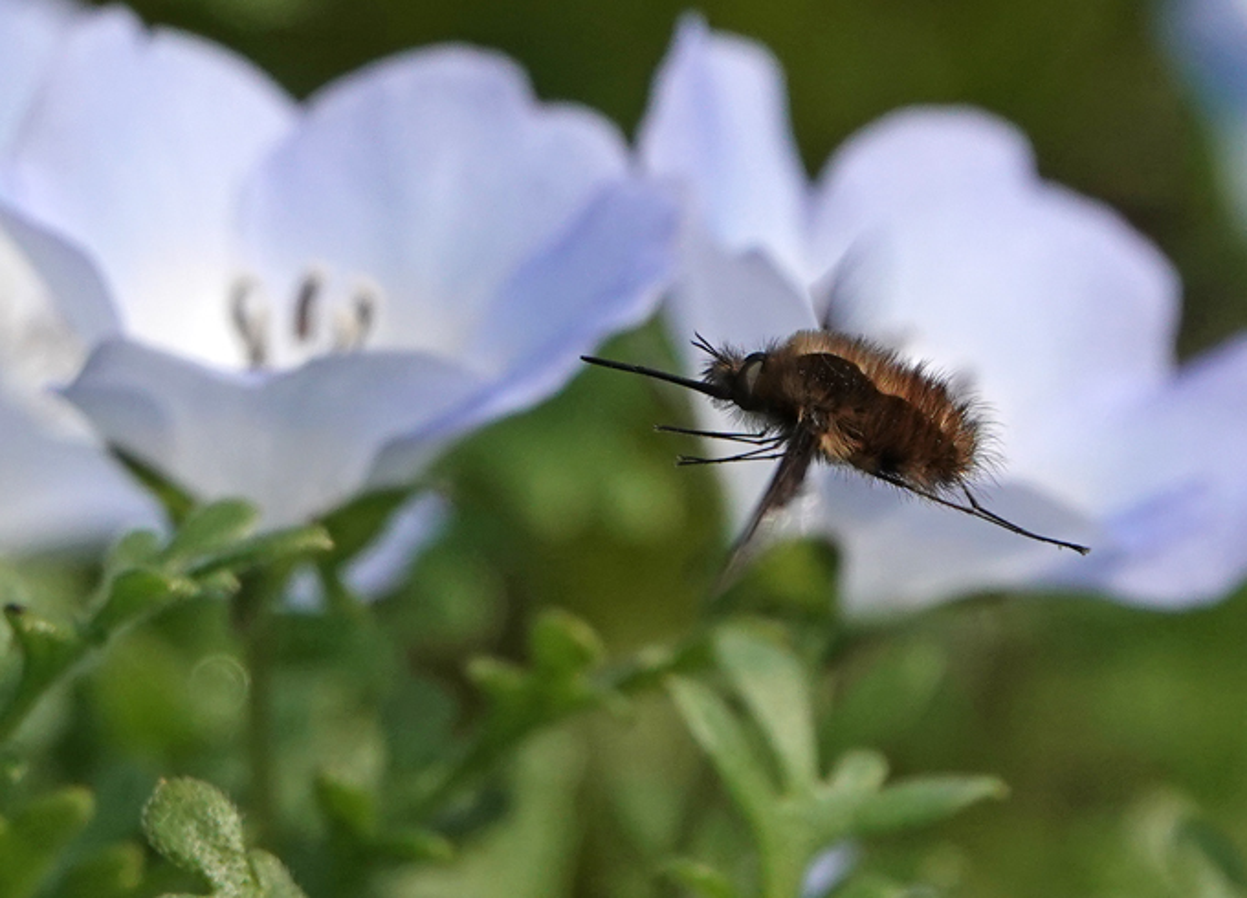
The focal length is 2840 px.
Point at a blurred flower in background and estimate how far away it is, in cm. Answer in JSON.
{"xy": [971, 316], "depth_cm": 12.3}
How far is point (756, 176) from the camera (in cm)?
11.5
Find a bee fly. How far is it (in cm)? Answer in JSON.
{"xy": [842, 422], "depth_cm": 8.6}
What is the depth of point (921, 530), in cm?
10.6
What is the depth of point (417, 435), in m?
0.096
